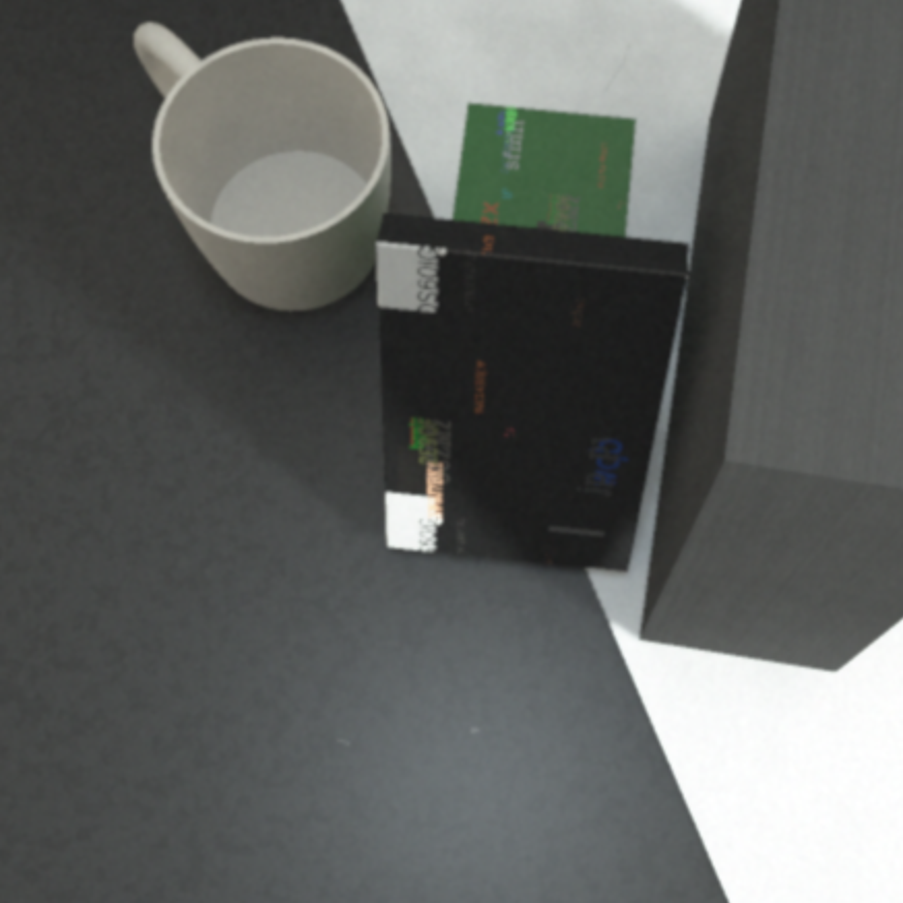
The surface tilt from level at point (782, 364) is 0°.
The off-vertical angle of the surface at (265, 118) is 7°.
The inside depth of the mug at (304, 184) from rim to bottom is 5.8 centimeters.
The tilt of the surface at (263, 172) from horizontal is 1°.
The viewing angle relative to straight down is 20°.
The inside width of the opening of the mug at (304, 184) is 7.3 centimeters.
